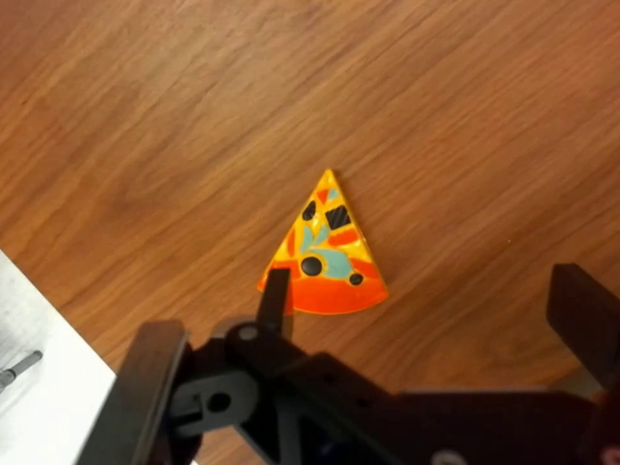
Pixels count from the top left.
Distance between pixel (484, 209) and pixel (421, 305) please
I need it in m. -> 0.059m.
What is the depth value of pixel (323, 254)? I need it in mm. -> 231mm.
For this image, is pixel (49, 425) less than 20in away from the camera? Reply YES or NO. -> NO.
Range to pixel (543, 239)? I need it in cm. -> 22.4cm.
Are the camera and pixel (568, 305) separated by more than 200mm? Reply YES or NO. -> NO.
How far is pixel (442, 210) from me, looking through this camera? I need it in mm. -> 230mm.
